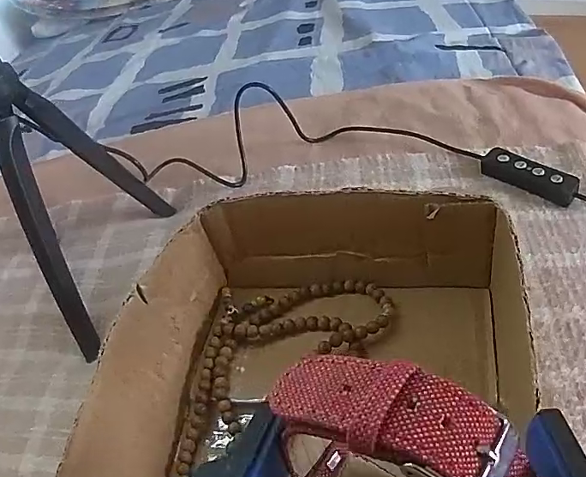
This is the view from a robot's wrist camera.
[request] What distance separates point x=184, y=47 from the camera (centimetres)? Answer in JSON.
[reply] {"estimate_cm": 73.2}
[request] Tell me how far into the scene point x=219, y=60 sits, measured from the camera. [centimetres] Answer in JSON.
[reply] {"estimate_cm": 65.8}
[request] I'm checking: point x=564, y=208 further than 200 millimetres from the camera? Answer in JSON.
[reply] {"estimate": true}
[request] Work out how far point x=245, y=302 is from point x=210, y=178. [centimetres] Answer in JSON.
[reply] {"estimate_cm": 15.6}
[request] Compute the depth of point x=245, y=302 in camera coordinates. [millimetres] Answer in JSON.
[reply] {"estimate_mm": 292}
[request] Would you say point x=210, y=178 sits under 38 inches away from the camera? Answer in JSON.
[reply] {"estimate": true}
